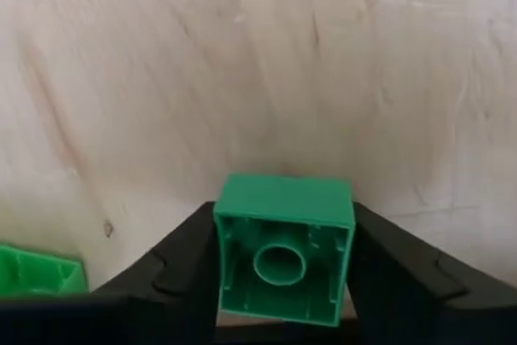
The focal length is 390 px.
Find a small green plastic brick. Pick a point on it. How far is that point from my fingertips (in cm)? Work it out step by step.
Where the fingertips would meet: at (283, 218), depth: about 10.9 cm
Small green plastic brick: at (282, 287), depth: about 9.1 cm
Ahead = object depth - fingertip depth = 9.1 - 10.9 = -1.8 cm
Right of the fingertips: about -0.2 cm
Down from the fingertips: about 1.3 cm
Total distance = sqrt(ahead^2 + right^2 + down^2) = sqrt((-1.8)^2 + (-0.2)^2 + 1.3^2) = 2.2 cm
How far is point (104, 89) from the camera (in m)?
0.091
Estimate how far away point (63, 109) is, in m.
0.095
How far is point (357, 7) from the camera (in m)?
0.080
